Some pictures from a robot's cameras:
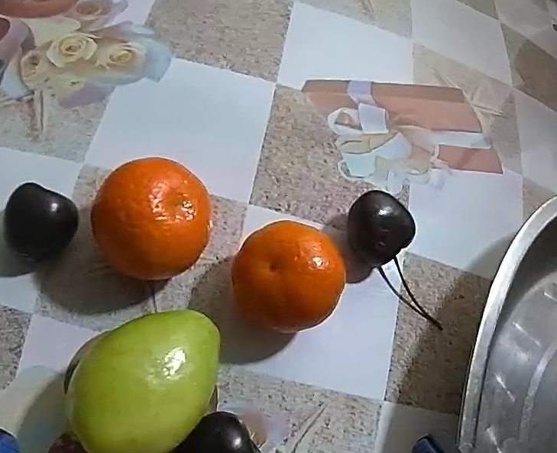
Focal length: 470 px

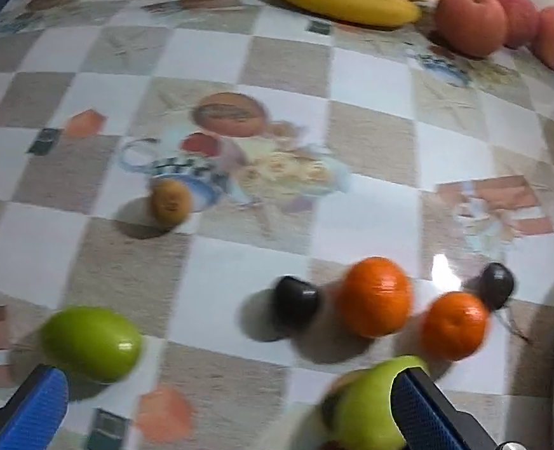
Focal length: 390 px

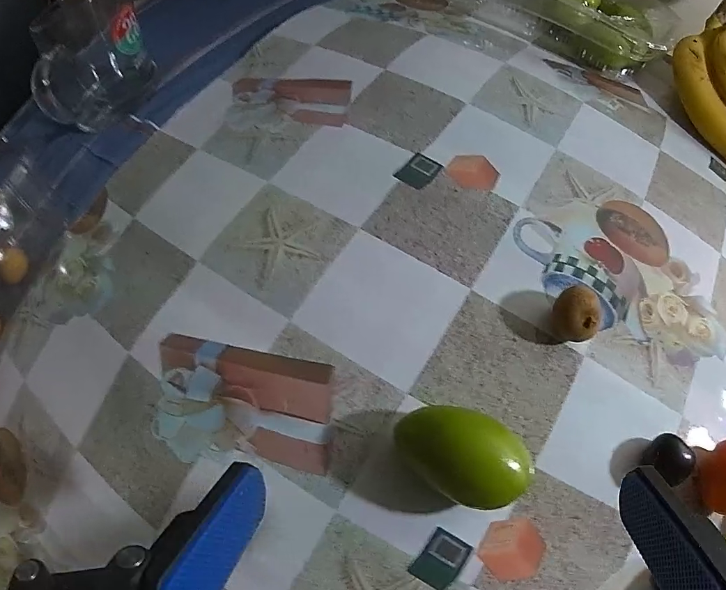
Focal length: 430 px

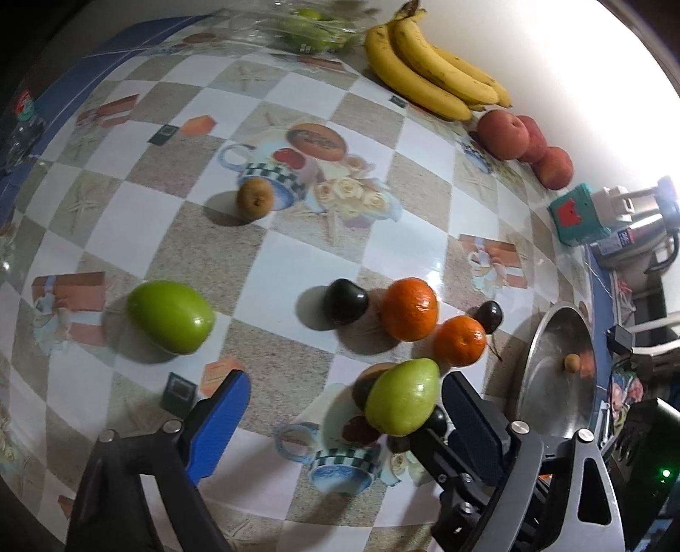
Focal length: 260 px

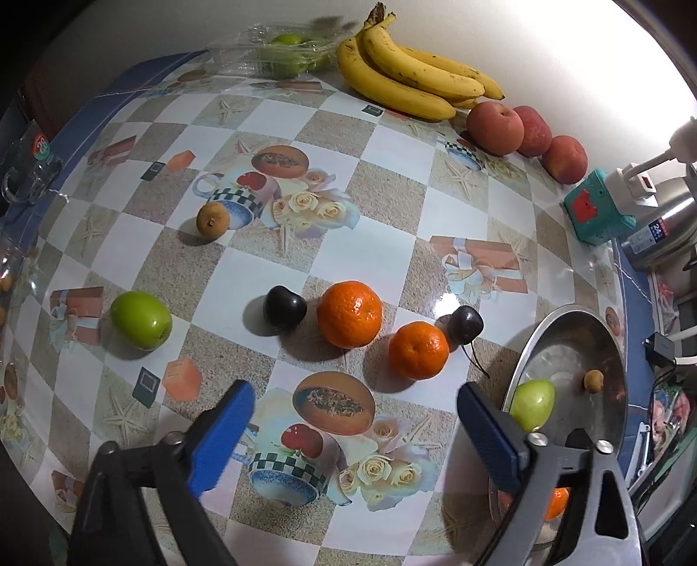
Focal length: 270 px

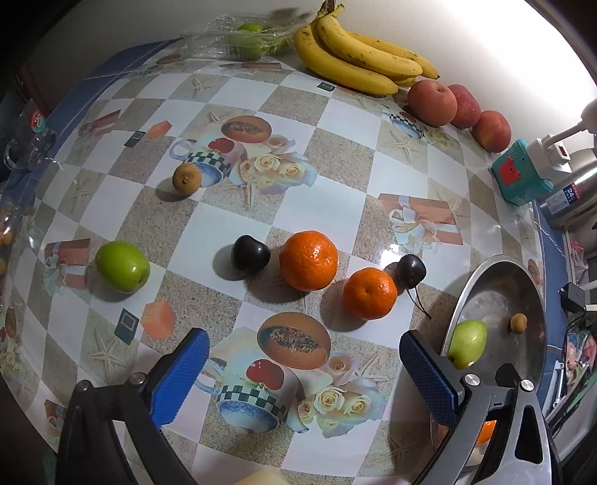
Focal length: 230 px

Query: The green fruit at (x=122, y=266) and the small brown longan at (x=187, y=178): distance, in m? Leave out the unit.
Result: 0.081
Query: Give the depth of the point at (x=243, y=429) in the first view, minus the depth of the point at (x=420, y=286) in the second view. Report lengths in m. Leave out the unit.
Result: -0.082
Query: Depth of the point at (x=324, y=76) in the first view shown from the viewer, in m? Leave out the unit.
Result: 0.210
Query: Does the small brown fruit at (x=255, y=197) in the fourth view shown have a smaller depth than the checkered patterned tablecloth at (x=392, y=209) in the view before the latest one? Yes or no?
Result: Yes.
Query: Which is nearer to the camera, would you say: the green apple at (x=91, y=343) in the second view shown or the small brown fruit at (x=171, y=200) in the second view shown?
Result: green apple
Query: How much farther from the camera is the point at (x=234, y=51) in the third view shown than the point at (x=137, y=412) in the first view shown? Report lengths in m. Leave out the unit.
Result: 0.198
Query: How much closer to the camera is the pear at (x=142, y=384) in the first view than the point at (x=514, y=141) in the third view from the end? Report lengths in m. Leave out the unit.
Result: 0.112
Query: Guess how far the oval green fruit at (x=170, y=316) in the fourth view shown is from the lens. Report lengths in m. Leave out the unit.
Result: 0.104
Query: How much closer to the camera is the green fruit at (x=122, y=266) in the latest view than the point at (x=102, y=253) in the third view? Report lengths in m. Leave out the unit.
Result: 0.110
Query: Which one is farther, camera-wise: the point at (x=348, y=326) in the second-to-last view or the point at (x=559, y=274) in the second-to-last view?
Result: point at (x=559, y=274) in the second-to-last view
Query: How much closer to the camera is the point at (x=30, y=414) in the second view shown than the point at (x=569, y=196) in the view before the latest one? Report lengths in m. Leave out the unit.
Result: 0.183
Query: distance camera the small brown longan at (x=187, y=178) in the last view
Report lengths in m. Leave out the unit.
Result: 0.152
